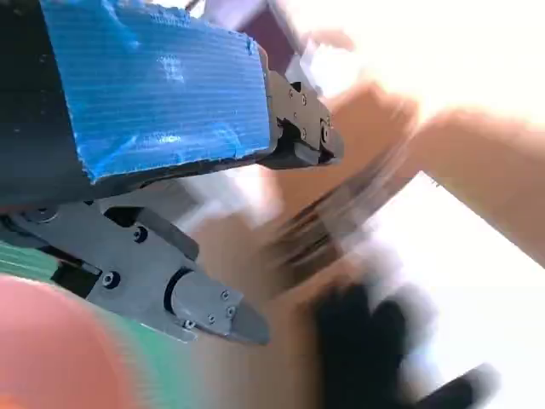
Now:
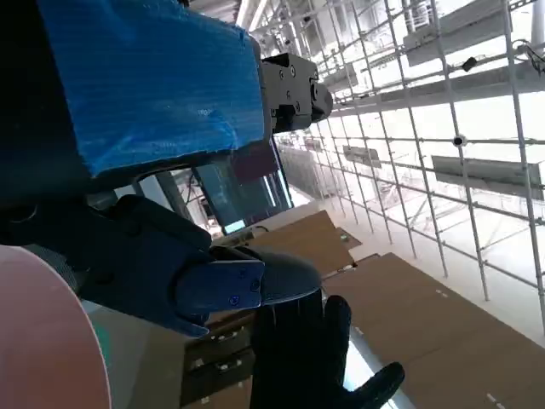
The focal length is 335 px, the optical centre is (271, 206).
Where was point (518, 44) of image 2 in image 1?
out of view
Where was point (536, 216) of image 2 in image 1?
out of view
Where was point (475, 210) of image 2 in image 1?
out of view
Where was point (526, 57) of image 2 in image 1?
out of view
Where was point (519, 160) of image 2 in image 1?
out of view
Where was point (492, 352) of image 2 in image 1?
out of view
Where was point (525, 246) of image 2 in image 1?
out of view
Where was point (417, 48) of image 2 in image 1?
out of view
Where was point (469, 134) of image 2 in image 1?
out of view
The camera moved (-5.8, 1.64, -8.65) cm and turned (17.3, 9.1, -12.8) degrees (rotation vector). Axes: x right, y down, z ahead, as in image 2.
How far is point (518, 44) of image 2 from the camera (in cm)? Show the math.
In image 1: out of view, so can't triangulate
Depth by eye ≈ 201.5 cm
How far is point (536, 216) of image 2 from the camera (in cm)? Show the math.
In image 1: out of view, so can't triangulate
Depth by eye ≈ 247.1 cm
